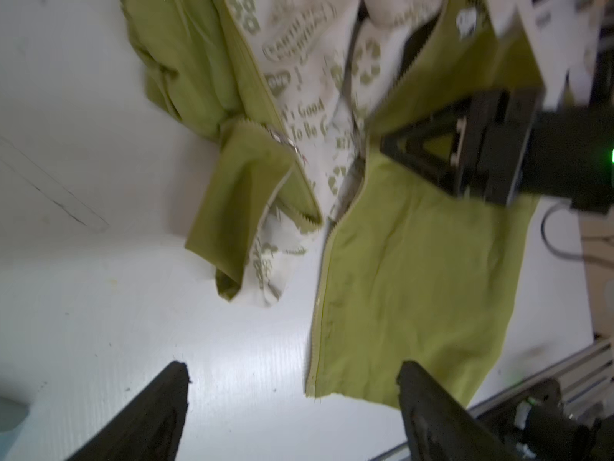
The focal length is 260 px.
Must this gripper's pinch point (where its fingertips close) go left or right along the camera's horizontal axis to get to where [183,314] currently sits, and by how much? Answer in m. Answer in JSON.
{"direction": "left", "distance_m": 0.102}

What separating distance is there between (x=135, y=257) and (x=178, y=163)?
0.275 feet

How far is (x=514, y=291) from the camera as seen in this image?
0.27 meters

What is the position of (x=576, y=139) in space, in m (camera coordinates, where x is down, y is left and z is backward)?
(-0.051, -0.161, -0.162)

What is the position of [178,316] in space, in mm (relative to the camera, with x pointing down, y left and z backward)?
(69, 112, -216)

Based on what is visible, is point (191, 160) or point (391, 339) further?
point (391, 339)

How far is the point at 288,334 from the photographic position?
10.13 inches

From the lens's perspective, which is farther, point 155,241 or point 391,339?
point 391,339

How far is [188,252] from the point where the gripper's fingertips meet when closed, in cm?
16.6

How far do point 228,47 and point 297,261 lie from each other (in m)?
0.19

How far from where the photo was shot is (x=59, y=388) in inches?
7.01

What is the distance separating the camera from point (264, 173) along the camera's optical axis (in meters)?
0.20

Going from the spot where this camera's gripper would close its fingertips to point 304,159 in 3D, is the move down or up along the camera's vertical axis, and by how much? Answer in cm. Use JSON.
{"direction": "up", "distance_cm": 11.2}

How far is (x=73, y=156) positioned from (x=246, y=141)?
5.38 inches

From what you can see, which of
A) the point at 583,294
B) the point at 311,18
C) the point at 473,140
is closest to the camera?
the point at 473,140

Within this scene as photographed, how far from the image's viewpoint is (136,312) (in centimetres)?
20.3

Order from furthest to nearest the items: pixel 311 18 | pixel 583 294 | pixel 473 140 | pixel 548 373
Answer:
pixel 583 294
pixel 548 373
pixel 311 18
pixel 473 140

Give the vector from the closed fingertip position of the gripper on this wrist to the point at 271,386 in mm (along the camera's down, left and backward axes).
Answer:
(90, 30, -152)

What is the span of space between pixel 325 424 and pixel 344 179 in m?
0.24

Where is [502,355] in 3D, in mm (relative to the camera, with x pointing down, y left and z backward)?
(173, -290, -396)

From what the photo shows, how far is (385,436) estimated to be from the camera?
29.8 centimetres

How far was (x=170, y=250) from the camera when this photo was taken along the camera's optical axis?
8.52 inches

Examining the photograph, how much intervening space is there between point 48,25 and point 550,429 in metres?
0.69

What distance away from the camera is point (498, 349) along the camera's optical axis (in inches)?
10.45

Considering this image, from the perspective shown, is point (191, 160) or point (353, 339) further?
point (353, 339)

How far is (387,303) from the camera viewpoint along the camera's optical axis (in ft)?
0.98

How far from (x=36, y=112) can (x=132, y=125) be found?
0.206ft
